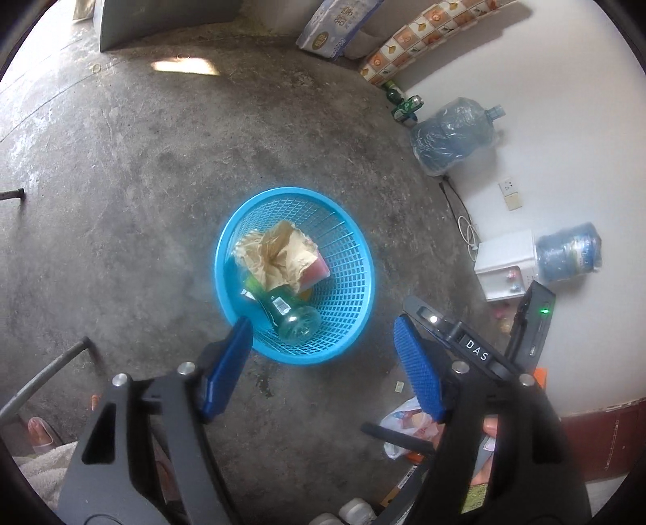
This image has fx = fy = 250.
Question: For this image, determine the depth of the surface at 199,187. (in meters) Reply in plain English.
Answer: The picture puts the surface at 199,187 at a depth of 0.478 m.

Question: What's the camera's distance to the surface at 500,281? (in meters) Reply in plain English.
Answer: Seen from the camera, the surface at 500,281 lies at a depth of 1.105 m.

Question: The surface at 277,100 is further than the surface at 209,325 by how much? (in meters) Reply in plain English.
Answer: Seen from the camera, the surface at 277,100 lies further off than the surface at 209,325 by about 0.210 m.

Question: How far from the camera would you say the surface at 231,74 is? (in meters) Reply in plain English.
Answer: From the viewpoint of this photo, the surface at 231,74 is 0.571 m away.

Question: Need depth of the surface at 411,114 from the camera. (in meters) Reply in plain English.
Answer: Relative to the camera, the surface at 411,114 sits at a depth of 1.023 m.

